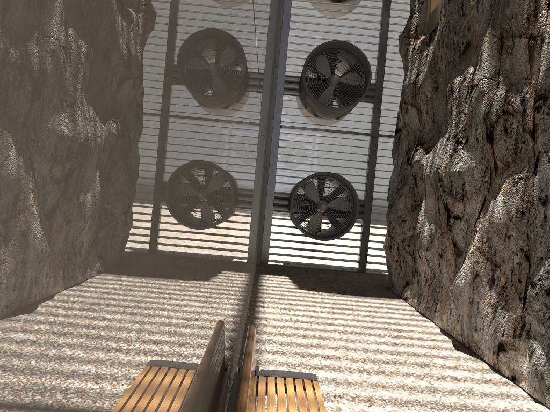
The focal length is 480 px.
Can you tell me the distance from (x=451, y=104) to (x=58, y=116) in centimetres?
771

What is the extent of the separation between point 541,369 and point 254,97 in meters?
3.74

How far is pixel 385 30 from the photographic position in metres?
12.3

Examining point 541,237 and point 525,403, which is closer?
point 525,403

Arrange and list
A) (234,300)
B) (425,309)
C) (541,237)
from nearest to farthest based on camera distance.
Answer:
1. (234,300)
2. (541,237)
3. (425,309)

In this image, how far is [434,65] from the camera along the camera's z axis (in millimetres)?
8225

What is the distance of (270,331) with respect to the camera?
6078 millimetres

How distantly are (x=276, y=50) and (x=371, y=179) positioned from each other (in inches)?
159

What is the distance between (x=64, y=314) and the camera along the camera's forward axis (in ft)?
1.20

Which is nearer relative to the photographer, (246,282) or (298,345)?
(246,282)

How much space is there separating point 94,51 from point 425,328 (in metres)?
7.28

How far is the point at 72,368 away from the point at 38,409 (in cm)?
6

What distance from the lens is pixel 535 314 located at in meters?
4.72

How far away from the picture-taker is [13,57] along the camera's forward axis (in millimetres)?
264

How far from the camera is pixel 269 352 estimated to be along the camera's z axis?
522cm

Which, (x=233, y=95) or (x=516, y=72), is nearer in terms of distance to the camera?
(x=233, y=95)

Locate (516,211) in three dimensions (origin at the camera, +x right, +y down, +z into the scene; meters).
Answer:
(2.64, 0.06, 5.20)

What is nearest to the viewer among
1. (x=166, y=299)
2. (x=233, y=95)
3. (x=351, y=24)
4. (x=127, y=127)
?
(x=127, y=127)

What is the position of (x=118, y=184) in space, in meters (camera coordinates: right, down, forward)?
(-0.15, -0.02, 0.47)

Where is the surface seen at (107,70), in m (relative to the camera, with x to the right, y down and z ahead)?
(-0.14, -0.12, 0.41)

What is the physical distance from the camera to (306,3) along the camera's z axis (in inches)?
490

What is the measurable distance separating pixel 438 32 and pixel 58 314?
8.76 meters

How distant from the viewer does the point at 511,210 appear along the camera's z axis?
5299mm
